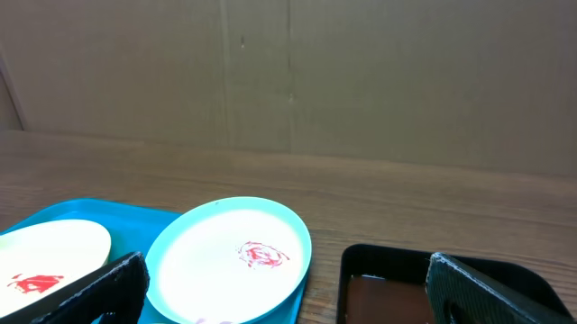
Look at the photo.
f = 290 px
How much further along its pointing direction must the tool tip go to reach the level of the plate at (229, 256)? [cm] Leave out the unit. 19.5
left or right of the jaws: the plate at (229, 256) left
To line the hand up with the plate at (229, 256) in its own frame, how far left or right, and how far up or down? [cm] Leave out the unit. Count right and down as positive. [-6.8, 17.4]
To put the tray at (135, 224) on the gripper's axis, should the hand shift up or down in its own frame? down
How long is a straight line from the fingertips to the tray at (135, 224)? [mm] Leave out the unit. 399
